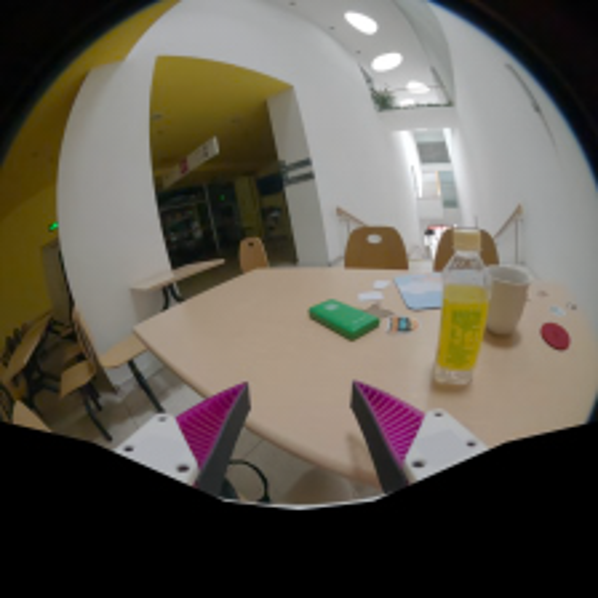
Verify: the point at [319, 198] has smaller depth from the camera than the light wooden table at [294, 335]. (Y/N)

N

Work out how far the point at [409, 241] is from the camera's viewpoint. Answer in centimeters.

623.5cm

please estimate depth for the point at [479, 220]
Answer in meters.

4.625m

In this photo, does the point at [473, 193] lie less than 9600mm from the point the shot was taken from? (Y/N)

Y

